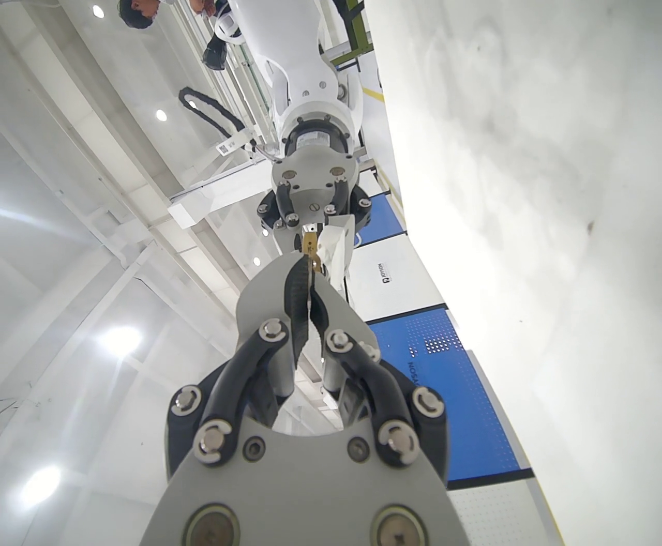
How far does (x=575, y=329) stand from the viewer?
17.8cm

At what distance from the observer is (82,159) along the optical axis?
9.764ft

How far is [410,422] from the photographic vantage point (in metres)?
0.065

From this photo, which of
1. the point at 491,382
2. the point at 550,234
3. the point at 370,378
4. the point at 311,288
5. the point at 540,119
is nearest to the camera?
the point at 370,378

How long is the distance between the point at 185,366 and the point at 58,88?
156.98 inches

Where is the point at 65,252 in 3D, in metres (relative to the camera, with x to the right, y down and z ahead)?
(-2.817, -0.263, 2.652)

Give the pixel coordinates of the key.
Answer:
(311, 269)

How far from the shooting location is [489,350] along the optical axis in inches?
14.52

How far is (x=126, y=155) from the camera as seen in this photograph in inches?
125.22

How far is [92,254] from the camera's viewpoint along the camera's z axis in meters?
2.911

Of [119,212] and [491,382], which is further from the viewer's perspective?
[119,212]

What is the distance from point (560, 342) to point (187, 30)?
234.31 inches

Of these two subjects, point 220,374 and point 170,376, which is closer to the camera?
point 220,374

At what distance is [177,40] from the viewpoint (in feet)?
12.635

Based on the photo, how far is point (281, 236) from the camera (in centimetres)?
17.6

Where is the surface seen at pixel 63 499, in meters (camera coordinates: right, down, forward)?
(-2.438, 2.189, 2.050)

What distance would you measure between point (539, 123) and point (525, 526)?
7.324 ft

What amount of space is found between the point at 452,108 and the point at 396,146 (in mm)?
329
